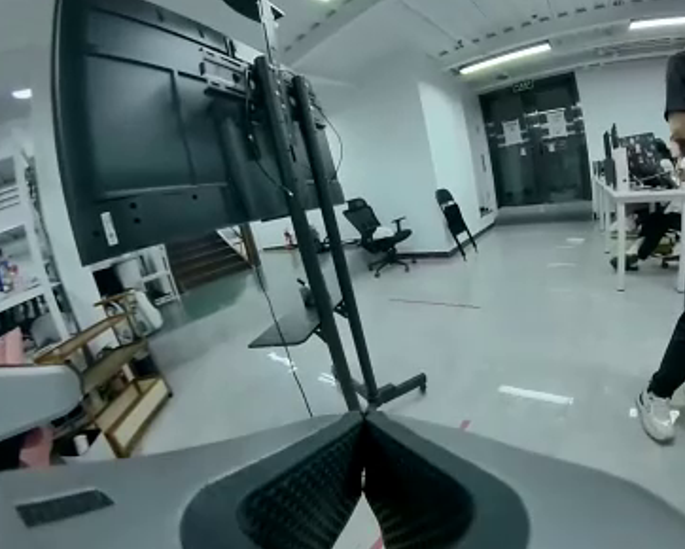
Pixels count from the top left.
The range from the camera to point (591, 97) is 3317 millimeters.
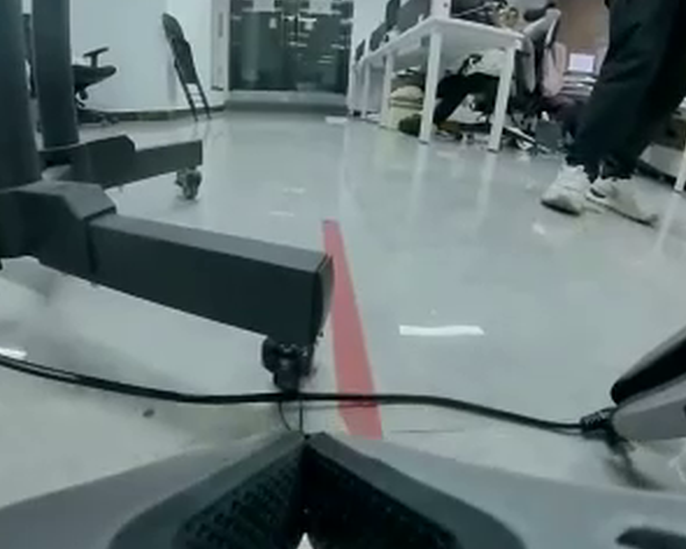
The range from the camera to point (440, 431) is 239 millimeters.
